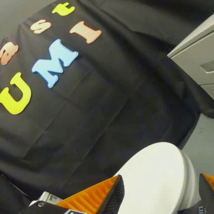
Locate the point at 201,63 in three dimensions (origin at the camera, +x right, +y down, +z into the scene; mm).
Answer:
(184, -106, 272)

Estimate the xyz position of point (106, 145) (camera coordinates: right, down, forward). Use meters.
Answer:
(-0.012, 0.298, 1.081)

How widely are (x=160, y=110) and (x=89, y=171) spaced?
728mm

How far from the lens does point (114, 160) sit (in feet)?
3.474

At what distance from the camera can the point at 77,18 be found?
1.277 m

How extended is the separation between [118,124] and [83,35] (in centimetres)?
88.6

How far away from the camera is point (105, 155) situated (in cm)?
106.9

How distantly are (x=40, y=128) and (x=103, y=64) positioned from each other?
0.714 metres

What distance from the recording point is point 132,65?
1.148 metres

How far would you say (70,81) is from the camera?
3.857 feet

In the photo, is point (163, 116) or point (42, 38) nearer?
point (163, 116)

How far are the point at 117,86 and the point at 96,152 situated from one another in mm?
554

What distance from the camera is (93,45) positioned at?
1.204m

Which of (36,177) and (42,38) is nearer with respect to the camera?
(36,177)

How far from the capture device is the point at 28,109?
3.798 feet

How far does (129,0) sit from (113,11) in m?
0.210

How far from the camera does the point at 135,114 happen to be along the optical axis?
43.25 inches

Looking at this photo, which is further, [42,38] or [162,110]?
[42,38]

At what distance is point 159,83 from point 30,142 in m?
1.115

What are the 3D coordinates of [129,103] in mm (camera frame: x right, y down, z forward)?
(154, -29, 1114)

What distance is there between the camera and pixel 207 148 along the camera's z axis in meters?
0.687
